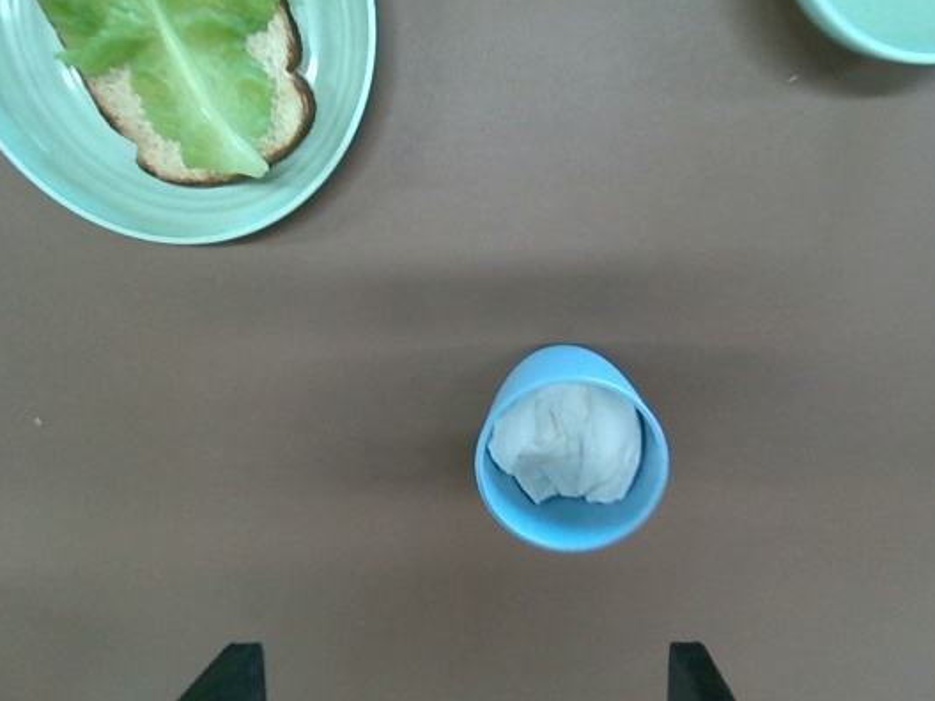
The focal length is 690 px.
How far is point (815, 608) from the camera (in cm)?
42.1
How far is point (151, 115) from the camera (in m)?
0.314
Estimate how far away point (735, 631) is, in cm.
42.8
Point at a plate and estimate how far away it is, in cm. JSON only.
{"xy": [32, 103], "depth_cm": 33.4}
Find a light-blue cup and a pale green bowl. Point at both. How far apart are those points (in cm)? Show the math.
Light-blue cup: at (560, 523), depth ≈ 31.4 cm
Pale green bowl: at (914, 15), depth ≈ 30.4 cm
Offset in the image plane ≈ 27.7 cm
Depth offset = 31.4 - 30.4 = 1.0 cm
Total distance = √(offset in the image plane² + depth offset²) = √(27.7² + 1.0²) = 27.7 cm
